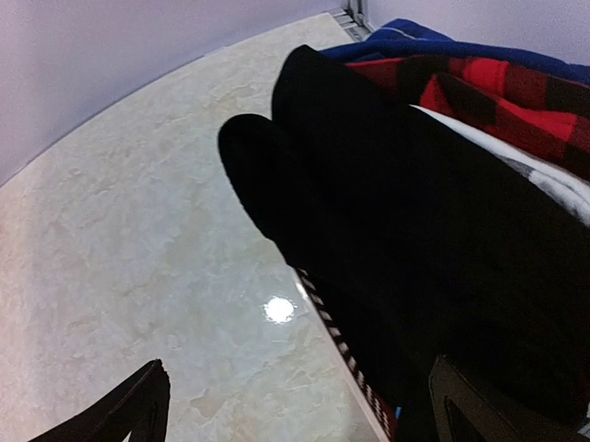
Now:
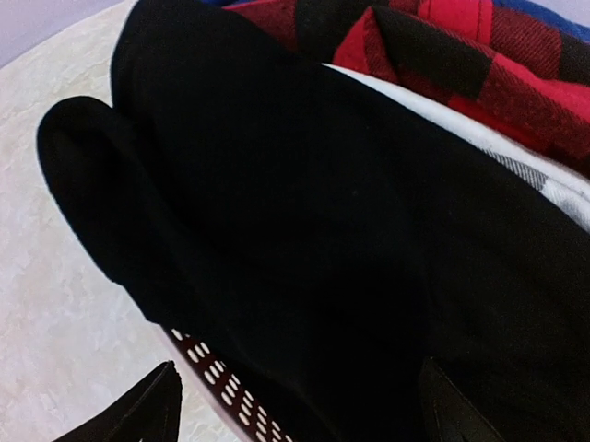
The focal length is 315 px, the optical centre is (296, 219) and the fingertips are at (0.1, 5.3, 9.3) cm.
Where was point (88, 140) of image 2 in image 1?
[255, 144]
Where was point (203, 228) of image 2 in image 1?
[336, 202]
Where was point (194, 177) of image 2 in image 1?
[334, 170]
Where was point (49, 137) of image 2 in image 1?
[226, 140]
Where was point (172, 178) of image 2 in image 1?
[318, 171]
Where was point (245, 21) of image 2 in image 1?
[363, 77]
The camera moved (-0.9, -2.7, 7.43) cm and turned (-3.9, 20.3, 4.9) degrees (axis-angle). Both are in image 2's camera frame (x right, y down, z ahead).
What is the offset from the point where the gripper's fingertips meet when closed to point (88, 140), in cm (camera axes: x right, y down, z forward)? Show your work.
Same point in image 1: (255, 144)
Lens distortion: too large to triangulate
Depth ≈ 13.4 cm
Right of the camera ≈ -10.7 cm
Down from the camera ≈ -4.1 cm
Offset = (right, down, depth) − fingertips = (-10.7, -4.1, 13.4) − (0.1, 5.3, 9.3) = (-10.8, -9.4, 4.1) cm
Between the fingers? no
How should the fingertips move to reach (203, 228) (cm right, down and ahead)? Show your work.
Same point in image 1: (336, 202)
Lens distortion: small
With the camera's turn undone = (336, 202) rotated by (3.9, -20.3, -4.9) degrees = (220, 181)
Shift in y = 181 − 228 = -47 px
Pixels from centre = 181 − 219 = -38 px
Depth = (focal length × move down − pixels from centre × move ahead) / shift = (315 × (-2.7) − (-38) × 7.43) / (-47) = (-850.5 − (-282.34)) / (-47) = -568.16 / (-47) = 12.1 cm
Right of the camera = (x − centre x) × depth / focal length = (203 − 296) × 12.1 / 315 = -3.6 cm
Down from the camera = (y − centre y) × depth / focal length = (228 − 219) × 12.1 / 315 = 0.3 cm
Offset = (right, down, depth) − fingertips = (-3.6, 0.3, 12.1) − (0.1, 5.3, 9.3) = (-3.7, -5.0, 2.8) cm
Between the fingers? no
